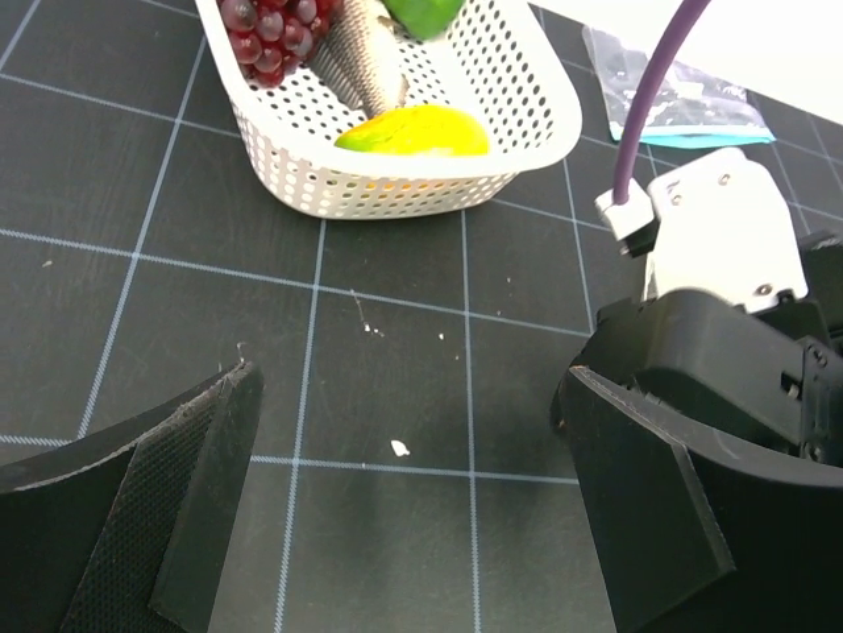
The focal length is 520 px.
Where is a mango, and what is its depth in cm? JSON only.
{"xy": [431, 131], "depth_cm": 32.6}
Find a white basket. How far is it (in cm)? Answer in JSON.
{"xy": [495, 69], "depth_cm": 42.2}
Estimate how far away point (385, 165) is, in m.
0.276
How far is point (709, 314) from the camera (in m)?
0.154
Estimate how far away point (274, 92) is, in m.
0.376
